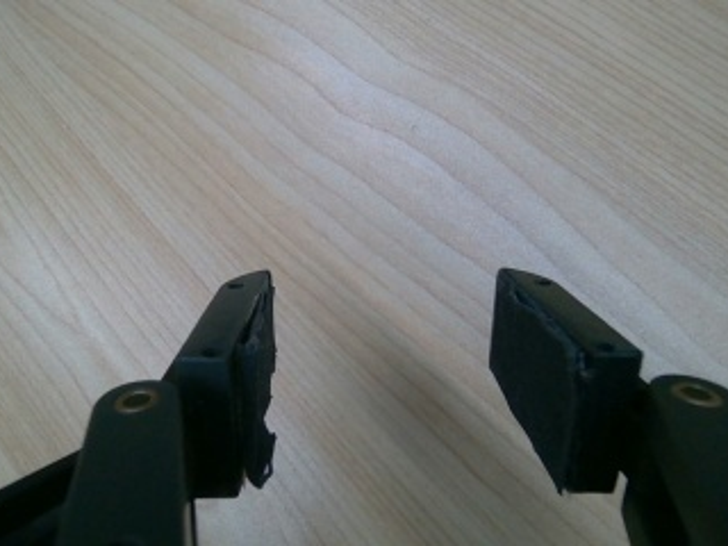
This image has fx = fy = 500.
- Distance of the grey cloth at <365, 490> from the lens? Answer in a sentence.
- I can't see the grey cloth here.
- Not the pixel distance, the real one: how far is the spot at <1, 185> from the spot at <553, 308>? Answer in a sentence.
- The direct distance between the spot at <1, 185> and the spot at <553, 308> works out to 176 mm.
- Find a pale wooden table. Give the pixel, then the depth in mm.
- <340, 137>, 160 mm
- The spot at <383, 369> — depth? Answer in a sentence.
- The spot at <383, 369> lies at roughly 140 mm from the camera.
